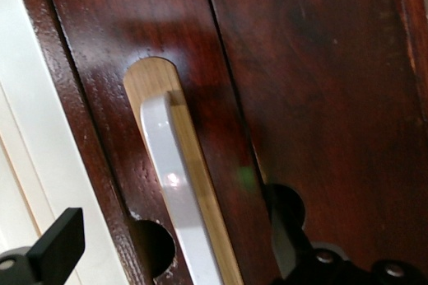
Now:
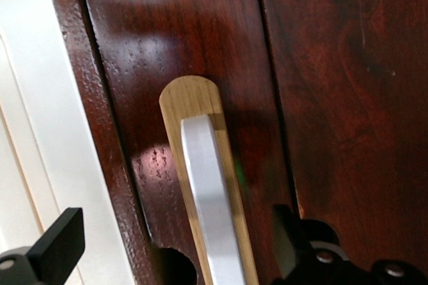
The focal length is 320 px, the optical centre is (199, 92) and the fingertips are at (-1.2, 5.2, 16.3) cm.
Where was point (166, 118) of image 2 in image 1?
[131, 97]
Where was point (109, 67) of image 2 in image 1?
[76, 56]
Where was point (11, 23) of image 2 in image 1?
out of view
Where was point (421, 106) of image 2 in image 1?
[365, 70]
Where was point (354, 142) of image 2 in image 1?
[306, 108]
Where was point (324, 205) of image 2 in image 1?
[285, 169]
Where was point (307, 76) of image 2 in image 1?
[255, 50]
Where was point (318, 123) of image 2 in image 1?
[270, 93]
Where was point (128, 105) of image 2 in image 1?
[97, 88]
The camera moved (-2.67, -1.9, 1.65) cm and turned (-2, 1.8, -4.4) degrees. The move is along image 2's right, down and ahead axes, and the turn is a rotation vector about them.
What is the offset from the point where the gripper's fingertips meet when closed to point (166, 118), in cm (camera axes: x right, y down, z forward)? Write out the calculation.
Match in image 1: (131, 97)
Lens distortion: small
With the camera's turn undone = (131, 97) rotated by (2, -1.8, 4.4) degrees = (121, 80)
Parallax in x = 121 - 166 = -45 px
Pixels from centre = 121 - 199 = -78 px
Depth = (focal length · move right - pixels from centre · move ahead) / parallax = (320 · (-2.67) - (-78) · 1.65) / (-45) = (-854.4 - (-128.7)) / (-45) = -725.7 / (-45) = 16.1 cm
Right of the camera = (x - centre x) · depth / focal length = (166 - 199) · 16.1 / 320 = -1.7 cm
Down from the camera = (y - centre y) · depth / focal length = (118 - 92) · 16.1 / 320 = 1.3 cm
From the fingertips = (right, down, depth) - fingertips = (-1.7, 1.3, 16.1) - (-1.2, 5.2, 16.3) = (-0.5, -3.9, -0.2) cm
Would the fingertips close on that exact spot? no
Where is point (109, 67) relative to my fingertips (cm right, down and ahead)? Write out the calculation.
Match in image 1: (76, 56)
Lens distortion: small
With the camera's turn undone = (76, 56) rotated by (2, -1.8, 4.4) degrees = (67, 34)
Parallax in x = 67 - 109 = -42 px
Pixels from centre = 67 - 199 = -132 px
Depth = (focal length · move right - pixels from centre · move ahead) / parallax = (320 · (-2.67) - (-132) · 1.65) / (-42) = (-854.4 - (-217.8)) / (-42) = -636.6 / (-42) = 15.2 cm
Right of the camera = (x - centre x) · depth / focal length = (109 - 199) · 15.2 / 320 = -4.3 cm
Down from the camera = (y - centre y) · depth / focal length = (67 - 92) · 15.2 / 320 = -1.2 cm
From the fingertips = (right, down, depth) - fingertips = (-4.3, -1.2, 15.2) - (-1.2, 5.2, 16.3) = (-3.1, -6.4, -1.1) cm
Would the fingertips close on that exact spot? no
